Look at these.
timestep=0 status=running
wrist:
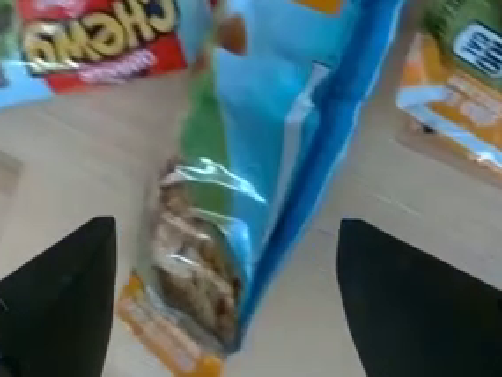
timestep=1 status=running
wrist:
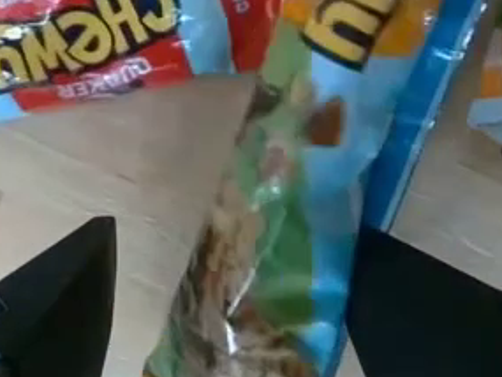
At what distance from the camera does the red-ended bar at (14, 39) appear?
8.8 cm

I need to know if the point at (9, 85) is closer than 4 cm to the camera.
Nope

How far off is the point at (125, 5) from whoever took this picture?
8.9 cm

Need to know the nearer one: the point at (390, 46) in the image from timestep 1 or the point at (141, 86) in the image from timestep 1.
The point at (390, 46) in the image from timestep 1

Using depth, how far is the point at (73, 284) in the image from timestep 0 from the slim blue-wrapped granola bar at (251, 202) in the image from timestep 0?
5.0 cm

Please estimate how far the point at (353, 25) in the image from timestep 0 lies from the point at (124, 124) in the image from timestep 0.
5.9 cm

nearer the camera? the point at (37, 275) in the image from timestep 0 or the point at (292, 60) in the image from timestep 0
The point at (37, 275) in the image from timestep 0

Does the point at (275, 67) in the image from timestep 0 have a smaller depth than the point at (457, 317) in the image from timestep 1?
Nope

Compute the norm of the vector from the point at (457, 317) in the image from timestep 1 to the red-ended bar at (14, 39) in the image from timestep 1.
7.6 cm

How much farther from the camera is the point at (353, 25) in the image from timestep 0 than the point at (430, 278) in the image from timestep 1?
3.0 cm

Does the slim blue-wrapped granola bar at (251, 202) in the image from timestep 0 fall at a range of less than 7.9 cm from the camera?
Nope

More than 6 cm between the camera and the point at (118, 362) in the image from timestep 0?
Yep

